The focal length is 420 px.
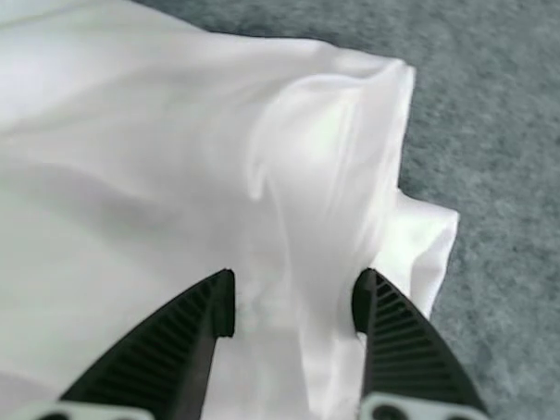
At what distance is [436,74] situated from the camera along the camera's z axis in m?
0.159

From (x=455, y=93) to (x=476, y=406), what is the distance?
0.382 feet

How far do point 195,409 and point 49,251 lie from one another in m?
0.094

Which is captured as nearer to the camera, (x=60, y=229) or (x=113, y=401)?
(x=113, y=401)

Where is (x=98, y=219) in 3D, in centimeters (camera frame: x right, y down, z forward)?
(-6.8, 0.4, 15.8)

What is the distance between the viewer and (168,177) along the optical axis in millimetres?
159

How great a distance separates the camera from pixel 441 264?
14.8cm

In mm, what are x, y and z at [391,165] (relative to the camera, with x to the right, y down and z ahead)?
(41, -17, 155)

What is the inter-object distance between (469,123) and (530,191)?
0.033 metres

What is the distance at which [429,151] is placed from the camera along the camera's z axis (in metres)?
0.156

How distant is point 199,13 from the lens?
16.2cm

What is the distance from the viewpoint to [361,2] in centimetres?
16.2

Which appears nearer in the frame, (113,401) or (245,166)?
(113,401)

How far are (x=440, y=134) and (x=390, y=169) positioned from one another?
0.023 meters

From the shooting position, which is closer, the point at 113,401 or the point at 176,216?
the point at 113,401

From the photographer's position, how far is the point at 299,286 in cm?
15.2

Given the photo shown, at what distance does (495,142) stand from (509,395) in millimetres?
90

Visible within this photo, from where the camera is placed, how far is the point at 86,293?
0.154 m

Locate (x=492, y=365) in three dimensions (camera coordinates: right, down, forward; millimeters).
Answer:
(74, 54, 149)

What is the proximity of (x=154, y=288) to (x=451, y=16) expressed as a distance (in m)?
0.151

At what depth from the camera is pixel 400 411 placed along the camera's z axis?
2.90 inches
